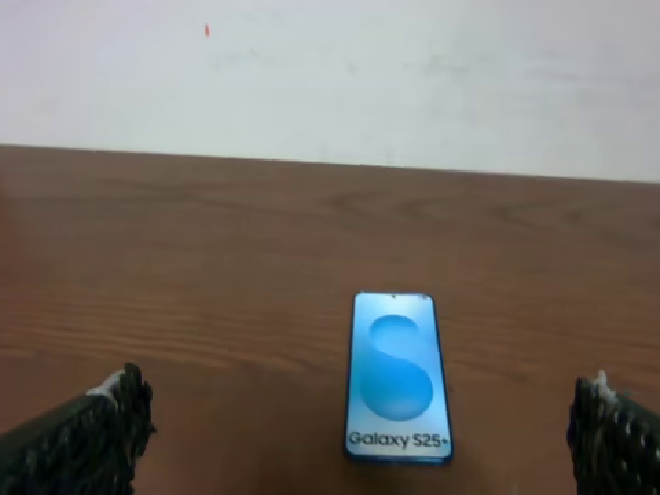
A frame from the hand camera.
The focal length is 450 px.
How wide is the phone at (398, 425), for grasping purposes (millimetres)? 75
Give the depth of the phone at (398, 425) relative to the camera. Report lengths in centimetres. 31.5
